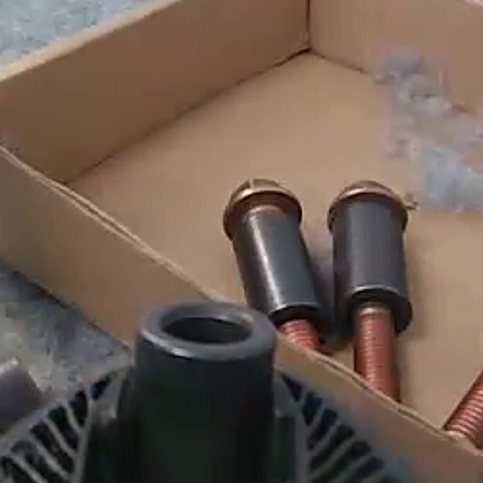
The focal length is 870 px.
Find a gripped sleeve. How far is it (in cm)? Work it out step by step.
Pixel: (195, 480)
Opposite edges: (116, 447), (274, 445)
Size in the image = sqrt((274 - 116)**2 + (447 - 445)**2) = 158 px
True size ~ 2.0 cm
Distance = focal length * true size / size in the image = 870 * 2.0 / 158 = 11.0 cm
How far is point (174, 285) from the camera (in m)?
0.18
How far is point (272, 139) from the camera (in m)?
0.28
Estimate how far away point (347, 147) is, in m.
0.28
